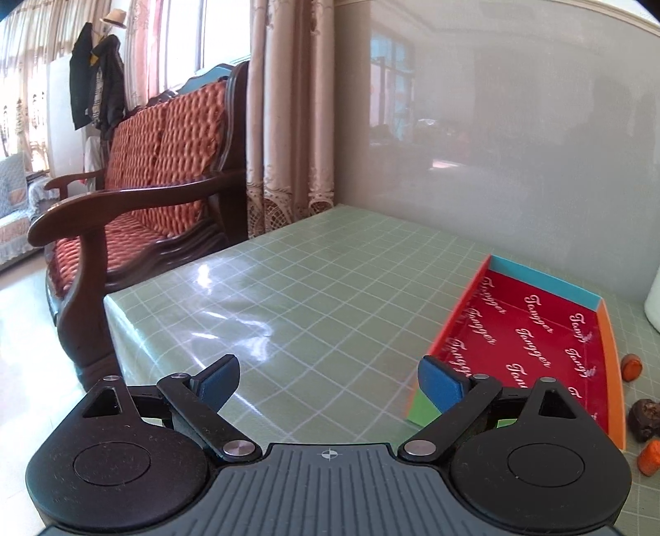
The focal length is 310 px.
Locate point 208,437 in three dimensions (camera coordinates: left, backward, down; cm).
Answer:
(2.9, -6.2, 3.6)

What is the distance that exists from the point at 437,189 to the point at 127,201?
645 mm

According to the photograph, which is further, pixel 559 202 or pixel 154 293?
pixel 559 202

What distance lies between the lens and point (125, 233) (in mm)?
972

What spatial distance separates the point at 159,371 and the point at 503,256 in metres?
0.538

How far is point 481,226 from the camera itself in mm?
554

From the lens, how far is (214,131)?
723mm

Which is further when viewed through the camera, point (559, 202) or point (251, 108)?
point (251, 108)

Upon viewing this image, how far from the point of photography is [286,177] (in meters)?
0.669

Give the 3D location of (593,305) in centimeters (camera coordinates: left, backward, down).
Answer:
(-31.9, -27.0, 2.4)

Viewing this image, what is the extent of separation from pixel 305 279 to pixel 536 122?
0.494 metres

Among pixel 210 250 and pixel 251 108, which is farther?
pixel 210 250

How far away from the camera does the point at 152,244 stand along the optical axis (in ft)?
2.257

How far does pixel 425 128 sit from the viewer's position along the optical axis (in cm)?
54.8

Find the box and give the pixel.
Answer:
(616,371)

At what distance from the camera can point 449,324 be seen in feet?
0.754

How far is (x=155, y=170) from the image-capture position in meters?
0.995

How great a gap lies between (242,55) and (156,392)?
1.264 meters
